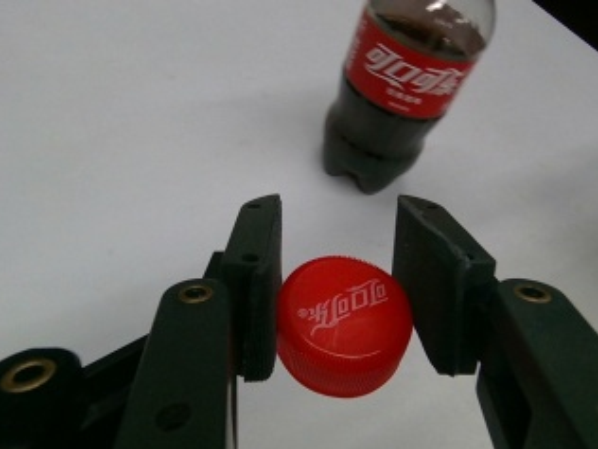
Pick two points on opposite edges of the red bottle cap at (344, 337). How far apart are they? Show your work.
Actual size ≈ 3.1 cm
Edges: (344, 256), (344, 396)
Apparent size = 396 - 256 = 140 px
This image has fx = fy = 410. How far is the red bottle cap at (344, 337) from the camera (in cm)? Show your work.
Distance from the camera = focal length × actual size / apparent size = 410 × 3.1 / 140 = 9.1 cm
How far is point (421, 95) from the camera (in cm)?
19.7
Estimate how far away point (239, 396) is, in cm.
17.3
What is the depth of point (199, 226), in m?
0.21
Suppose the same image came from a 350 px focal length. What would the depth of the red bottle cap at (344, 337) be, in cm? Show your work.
Distance from the camera = focal length × actual size / apparent size = 350 × 3.1 / 140 = 7.8 cm
